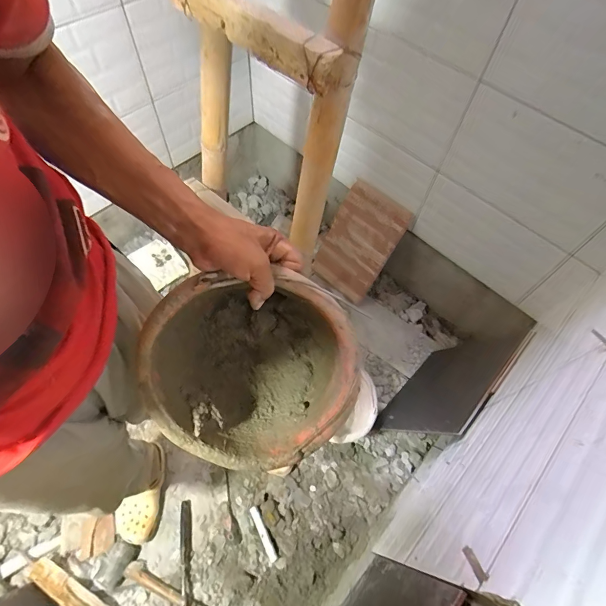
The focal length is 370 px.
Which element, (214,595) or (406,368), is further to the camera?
(406,368)

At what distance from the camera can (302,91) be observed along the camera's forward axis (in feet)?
4.063

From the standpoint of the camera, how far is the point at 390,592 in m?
0.550

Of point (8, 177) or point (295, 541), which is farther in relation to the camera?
point (295, 541)

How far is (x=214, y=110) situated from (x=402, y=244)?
2.656ft

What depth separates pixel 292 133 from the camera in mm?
1427

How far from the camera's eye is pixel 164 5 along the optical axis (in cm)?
102.0

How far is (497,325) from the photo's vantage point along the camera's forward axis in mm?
1287

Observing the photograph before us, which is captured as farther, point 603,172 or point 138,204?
point 603,172

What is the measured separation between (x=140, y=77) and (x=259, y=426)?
1.114 meters

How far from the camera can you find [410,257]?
1373mm

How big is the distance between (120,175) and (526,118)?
833mm

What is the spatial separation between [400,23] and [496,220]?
1.793 feet

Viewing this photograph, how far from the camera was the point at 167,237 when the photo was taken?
377 millimetres

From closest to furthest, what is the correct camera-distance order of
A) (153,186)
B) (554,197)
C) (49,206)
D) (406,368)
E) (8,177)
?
(8,177) < (49,206) < (153,186) < (554,197) < (406,368)

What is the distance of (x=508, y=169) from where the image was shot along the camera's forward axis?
91.0 cm

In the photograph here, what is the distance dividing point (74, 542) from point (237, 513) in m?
0.461

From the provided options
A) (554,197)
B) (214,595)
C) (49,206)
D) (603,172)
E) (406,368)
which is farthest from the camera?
(406,368)

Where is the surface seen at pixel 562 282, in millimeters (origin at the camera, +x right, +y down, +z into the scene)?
(703, -55, 1008)

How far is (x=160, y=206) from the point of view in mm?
357

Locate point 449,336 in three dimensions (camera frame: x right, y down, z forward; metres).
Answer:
(0.574, 0.131, 1.459)

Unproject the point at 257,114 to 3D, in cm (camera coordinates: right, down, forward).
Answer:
(-18.4, -76.7, 150.9)

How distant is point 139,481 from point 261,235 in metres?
0.915
